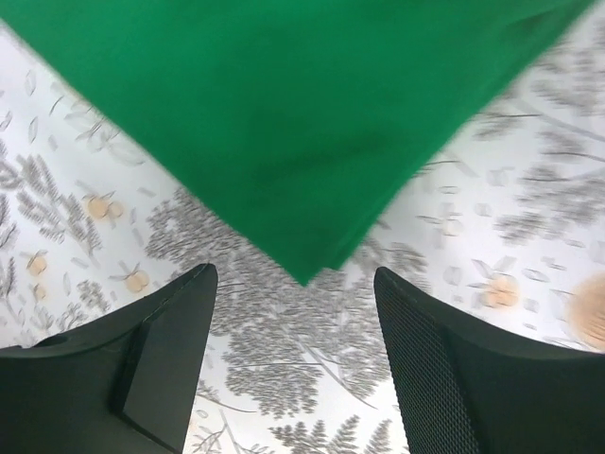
how far from the green cloth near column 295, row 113 are the gripper tips right now
about 7.6 centimetres
